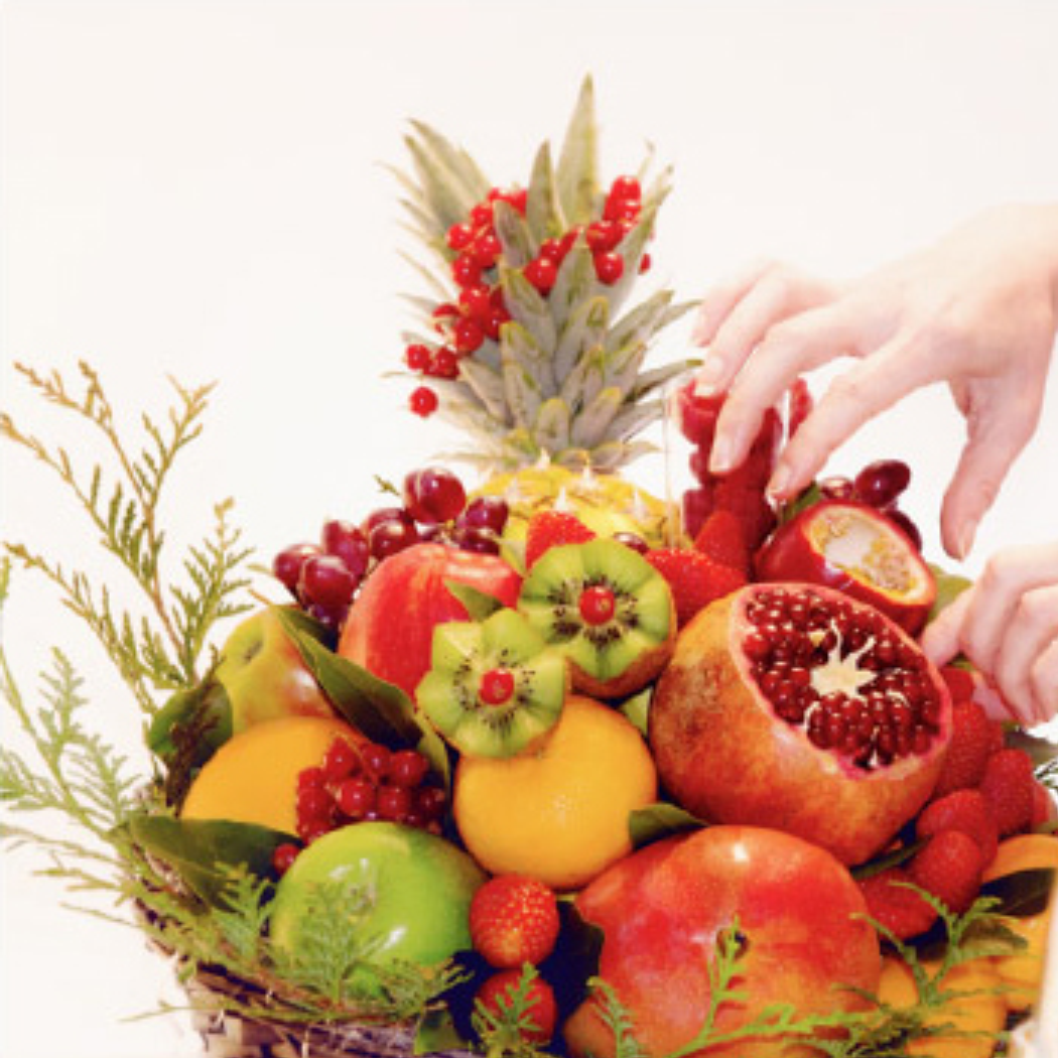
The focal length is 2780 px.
The cut open pomegranate located at 799,717 measures 11.0 cm across.
Along the camera's viewing axis, the yellow citrus fruit located at 557,799 is 100.9 cm out.
Measured end to end, the yellow citrus fruit located at 557,799 is approximately 7.5 cm.
The true width of the green apple located at 388,887 is 7.0 cm.
